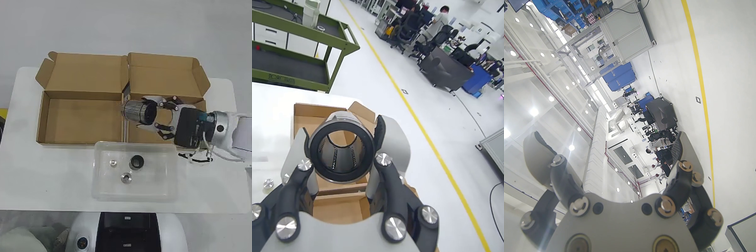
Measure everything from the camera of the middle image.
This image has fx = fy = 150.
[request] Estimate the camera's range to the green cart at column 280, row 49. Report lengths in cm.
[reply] 96 cm
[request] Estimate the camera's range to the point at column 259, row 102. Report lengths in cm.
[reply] 48 cm
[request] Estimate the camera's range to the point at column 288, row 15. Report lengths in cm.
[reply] 76 cm
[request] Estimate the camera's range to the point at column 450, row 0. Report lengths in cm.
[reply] 536 cm
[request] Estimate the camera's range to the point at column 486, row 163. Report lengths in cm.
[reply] 275 cm
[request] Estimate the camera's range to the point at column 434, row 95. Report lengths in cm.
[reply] 352 cm
